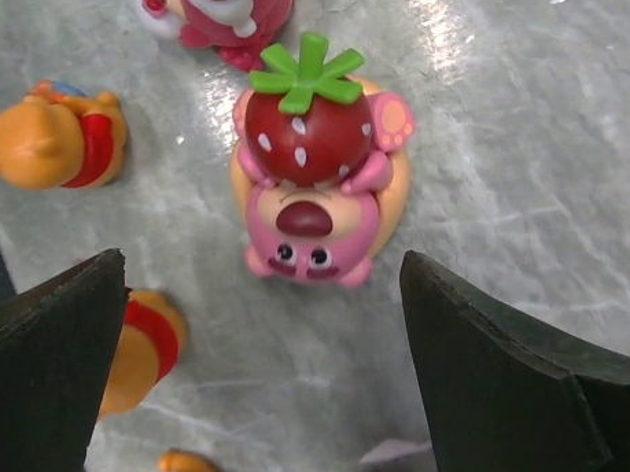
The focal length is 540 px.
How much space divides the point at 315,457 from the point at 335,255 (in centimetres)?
8.9

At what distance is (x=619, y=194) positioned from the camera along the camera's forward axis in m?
0.164

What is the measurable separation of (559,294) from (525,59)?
7.2 centimetres

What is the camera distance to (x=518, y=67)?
0.525 ft

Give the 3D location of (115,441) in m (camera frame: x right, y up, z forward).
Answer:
(-0.075, -0.077, 0.203)

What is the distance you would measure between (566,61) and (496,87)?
0.81 inches

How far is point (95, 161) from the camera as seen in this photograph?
15.5 centimetres

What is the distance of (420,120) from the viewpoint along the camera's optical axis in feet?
0.546

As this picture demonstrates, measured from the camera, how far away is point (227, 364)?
19.1 cm

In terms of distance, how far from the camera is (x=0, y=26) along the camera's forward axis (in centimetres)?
17.5

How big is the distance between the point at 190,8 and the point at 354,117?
0.047 meters

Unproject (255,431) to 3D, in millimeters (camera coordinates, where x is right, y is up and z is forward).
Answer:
(-21, -69, 195)

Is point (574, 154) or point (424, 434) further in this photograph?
point (424, 434)

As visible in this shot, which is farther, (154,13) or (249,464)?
(249,464)

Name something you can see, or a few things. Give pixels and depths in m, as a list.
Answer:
- strawberry toy (319, 180): 0.126 m

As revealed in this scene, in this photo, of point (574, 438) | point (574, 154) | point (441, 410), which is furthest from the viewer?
point (574, 154)

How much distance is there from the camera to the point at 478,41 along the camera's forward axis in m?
0.160

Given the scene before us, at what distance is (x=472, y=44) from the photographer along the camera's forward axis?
0.160 metres
